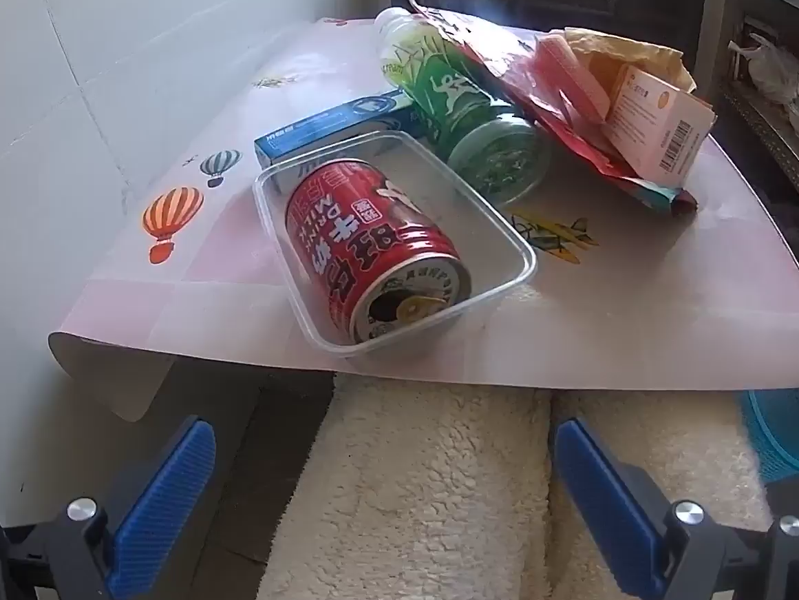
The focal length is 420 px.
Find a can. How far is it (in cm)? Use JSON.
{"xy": [378, 257], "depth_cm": 16.6}
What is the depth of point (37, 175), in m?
0.278
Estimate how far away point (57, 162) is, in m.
0.297
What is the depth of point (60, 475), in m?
0.321
